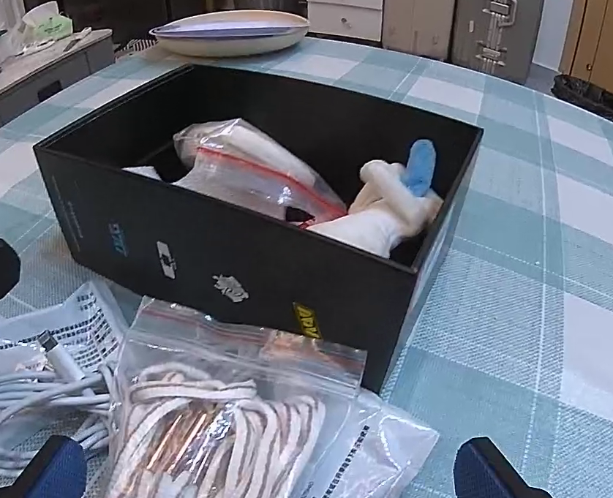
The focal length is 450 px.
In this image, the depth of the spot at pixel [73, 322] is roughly 0.181 m.
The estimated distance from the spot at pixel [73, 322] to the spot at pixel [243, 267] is 0.091 m.
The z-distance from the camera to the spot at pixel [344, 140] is 0.238 m.
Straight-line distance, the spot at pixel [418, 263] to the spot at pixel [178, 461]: 0.087 m.
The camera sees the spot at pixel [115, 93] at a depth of 0.420 m.
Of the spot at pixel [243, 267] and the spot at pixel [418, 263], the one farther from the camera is the spot at pixel [243, 267].
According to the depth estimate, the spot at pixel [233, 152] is 0.190 m from the camera.
